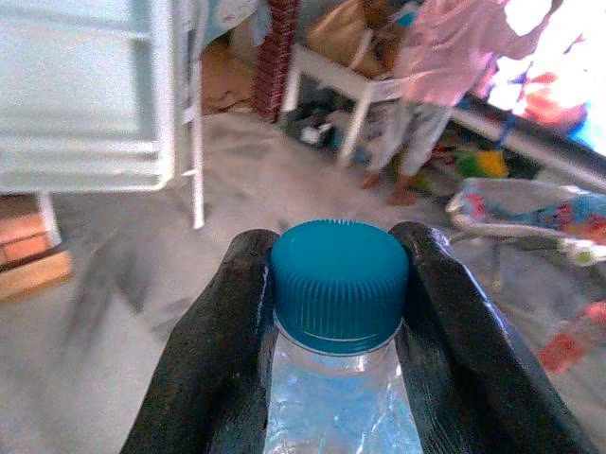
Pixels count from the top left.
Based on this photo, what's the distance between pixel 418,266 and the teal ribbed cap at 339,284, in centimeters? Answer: About 1.6 cm.
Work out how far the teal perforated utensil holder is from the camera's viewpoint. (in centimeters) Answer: This image doesn't seem to have a teal perforated utensil holder in it.
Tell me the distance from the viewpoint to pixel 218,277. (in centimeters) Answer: The depth is 7.4 cm.
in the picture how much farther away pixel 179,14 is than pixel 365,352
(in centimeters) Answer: Just about 64.8 cm.
